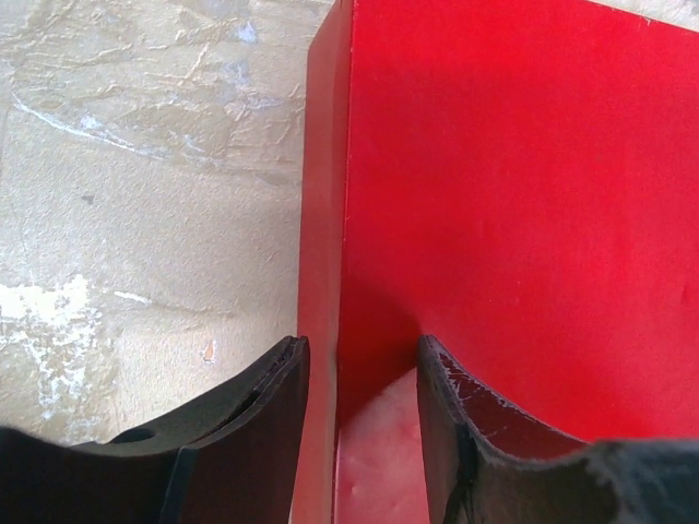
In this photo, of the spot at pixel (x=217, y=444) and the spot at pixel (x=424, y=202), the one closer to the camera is the spot at pixel (x=217, y=444).
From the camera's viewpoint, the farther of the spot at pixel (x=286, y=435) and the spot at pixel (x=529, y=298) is the spot at pixel (x=529, y=298).
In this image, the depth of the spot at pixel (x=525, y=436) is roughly 7.1 centimetres.
